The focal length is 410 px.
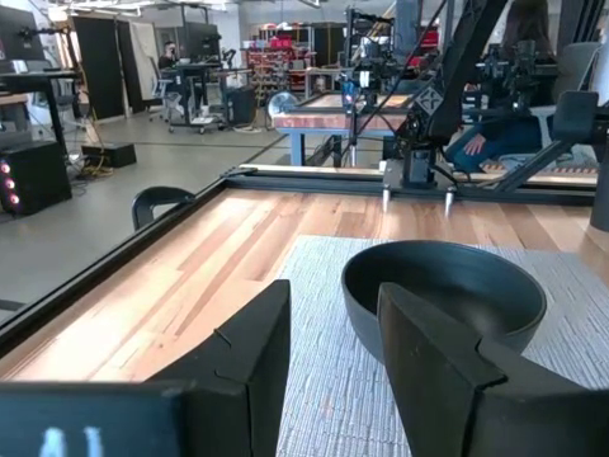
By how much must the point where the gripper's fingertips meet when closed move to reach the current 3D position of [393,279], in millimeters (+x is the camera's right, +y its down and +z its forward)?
(76, 29, 285)

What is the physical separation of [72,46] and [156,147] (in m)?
1.428

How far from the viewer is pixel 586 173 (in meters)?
0.776

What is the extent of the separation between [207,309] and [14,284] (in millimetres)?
2500

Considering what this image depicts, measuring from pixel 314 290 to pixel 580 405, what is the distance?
430 mm

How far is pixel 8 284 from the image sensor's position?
2363 millimetres

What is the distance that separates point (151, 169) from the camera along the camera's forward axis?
455.6cm

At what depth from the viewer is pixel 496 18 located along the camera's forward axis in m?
0.561

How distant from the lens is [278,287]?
3.96 inches

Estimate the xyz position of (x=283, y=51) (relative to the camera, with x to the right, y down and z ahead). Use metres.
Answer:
(-0.254, -2.146, 4.994)

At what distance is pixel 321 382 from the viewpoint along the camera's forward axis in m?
0.338

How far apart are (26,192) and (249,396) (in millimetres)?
4061

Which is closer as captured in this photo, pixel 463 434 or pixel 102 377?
pixel 463 434

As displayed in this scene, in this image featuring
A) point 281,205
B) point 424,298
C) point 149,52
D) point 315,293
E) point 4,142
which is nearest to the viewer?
point 424,298

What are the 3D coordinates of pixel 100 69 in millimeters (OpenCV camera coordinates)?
(-2214, -1731, 4454)

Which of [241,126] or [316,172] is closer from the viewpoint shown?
[316,172]

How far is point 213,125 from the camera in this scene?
5.368 meters

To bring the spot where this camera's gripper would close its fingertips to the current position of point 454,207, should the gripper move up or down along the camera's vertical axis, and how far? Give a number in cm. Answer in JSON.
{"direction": "up", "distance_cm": 5.6}

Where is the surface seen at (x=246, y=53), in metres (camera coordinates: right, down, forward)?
(-0.714, -2.157, 5.091)

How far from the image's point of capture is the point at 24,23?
3.521m

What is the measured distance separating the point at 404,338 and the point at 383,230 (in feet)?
1.775

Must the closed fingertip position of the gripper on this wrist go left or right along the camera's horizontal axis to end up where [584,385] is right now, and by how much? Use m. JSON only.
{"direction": "right", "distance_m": 0.214}

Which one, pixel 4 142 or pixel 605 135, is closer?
pixel 605 135

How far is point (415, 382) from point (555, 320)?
398mm

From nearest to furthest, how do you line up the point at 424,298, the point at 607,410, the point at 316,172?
1. the point at 607,410
2. the point at 424,298
3. the point at 316,172

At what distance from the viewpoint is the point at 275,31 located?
197.27 inches

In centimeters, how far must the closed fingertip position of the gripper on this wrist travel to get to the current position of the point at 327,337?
29.4
